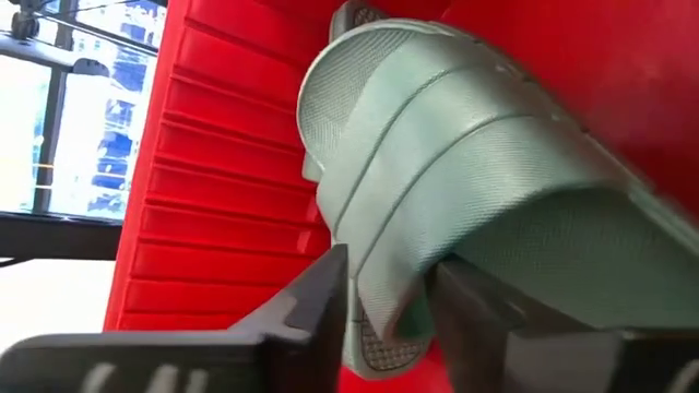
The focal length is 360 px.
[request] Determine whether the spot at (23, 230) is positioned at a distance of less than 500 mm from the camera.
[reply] Yes
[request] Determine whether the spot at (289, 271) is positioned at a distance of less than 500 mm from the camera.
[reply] Yes
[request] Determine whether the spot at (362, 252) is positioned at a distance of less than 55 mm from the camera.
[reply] No
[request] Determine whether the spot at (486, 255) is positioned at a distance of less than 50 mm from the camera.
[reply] No
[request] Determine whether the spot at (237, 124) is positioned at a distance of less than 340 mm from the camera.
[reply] Yes
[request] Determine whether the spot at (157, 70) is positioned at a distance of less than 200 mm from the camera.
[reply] No
